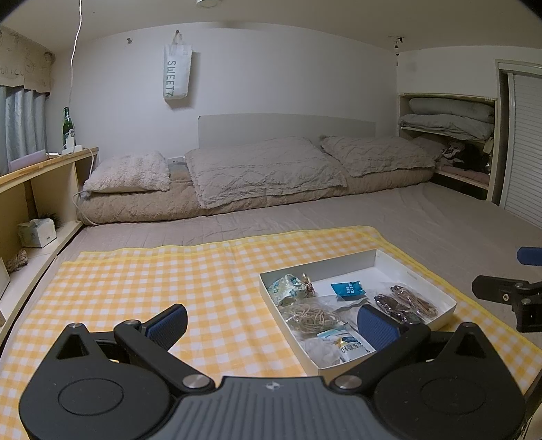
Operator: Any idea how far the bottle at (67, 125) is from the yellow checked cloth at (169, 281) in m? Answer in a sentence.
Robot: Measured point to point, the bottle at (67, 125) and the yellow checked cloth at (169, 281) are 1.090 m apart.
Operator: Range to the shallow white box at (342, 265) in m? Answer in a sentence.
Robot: The camera is separated from the shallow white box at (342, 265) by 0.587 m.
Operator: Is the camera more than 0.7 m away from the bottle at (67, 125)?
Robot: Yes
